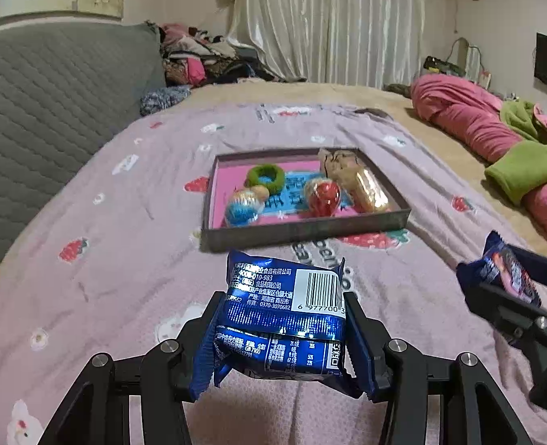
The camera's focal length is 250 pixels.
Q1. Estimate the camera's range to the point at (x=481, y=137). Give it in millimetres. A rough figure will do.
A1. 569 millimeters

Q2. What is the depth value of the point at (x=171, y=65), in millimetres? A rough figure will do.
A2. 1423 millimeters

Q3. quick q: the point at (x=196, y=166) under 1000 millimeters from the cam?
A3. Yes

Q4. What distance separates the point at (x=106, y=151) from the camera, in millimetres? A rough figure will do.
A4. 587 millimeters

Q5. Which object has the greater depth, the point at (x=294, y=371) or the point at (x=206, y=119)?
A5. The point at (x=206, y=119)

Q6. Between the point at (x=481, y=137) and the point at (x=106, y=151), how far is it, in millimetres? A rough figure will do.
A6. 1159 millimeters

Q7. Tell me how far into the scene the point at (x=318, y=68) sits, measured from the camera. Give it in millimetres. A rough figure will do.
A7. 2297 millimeters

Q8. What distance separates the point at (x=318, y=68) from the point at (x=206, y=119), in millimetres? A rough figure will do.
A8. 2151 millimeters

